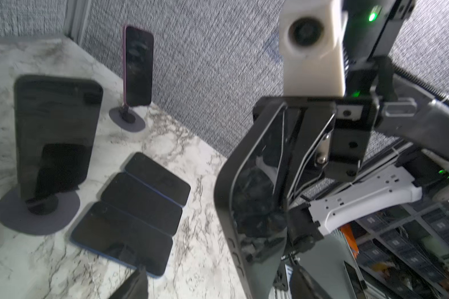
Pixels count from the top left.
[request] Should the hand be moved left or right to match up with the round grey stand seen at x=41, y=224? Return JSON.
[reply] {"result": "left"}
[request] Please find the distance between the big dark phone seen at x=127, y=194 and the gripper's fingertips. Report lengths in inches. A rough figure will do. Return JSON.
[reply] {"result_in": 12}
